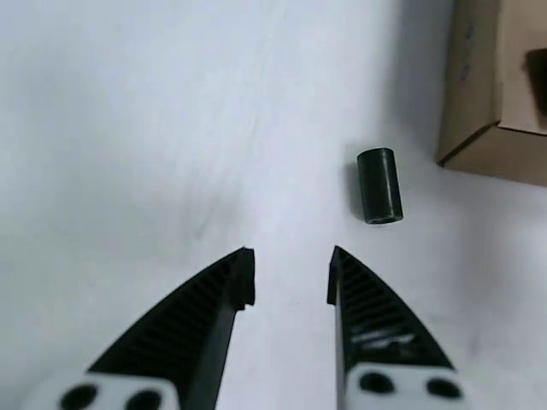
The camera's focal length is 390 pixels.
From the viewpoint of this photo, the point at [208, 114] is 0.21 m away.
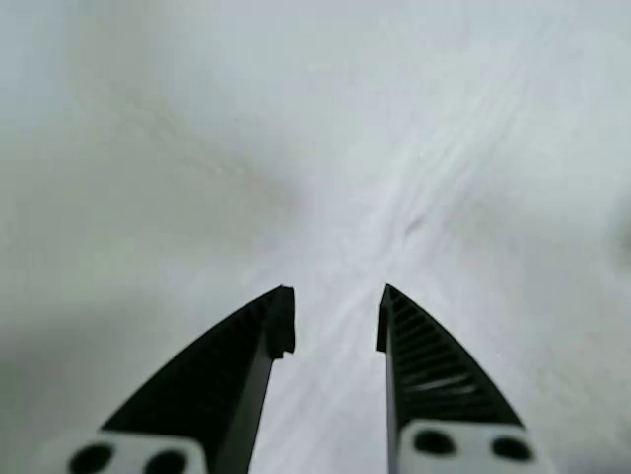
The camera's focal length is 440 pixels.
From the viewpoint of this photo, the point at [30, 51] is 0.19 m away.
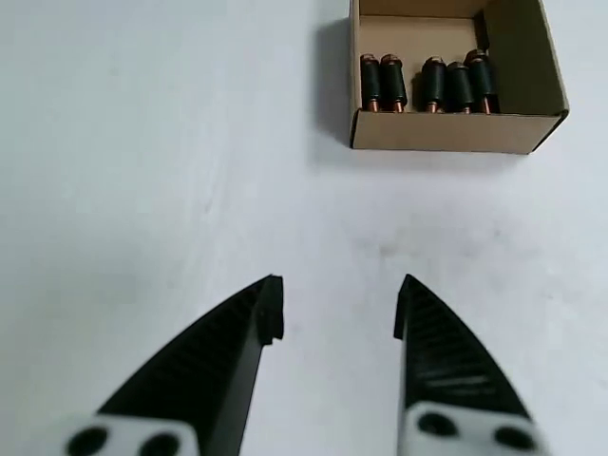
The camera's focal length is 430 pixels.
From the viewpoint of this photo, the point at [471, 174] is 0.34 m away.
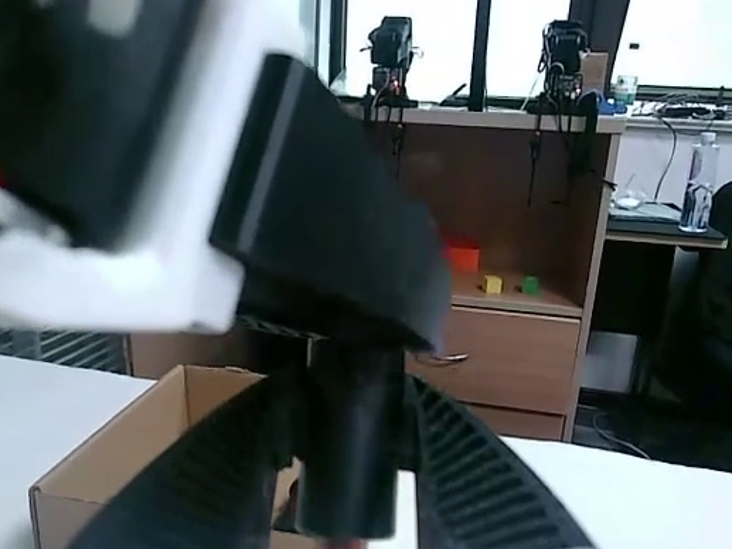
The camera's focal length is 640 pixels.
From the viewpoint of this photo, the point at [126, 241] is 0.06 m away.
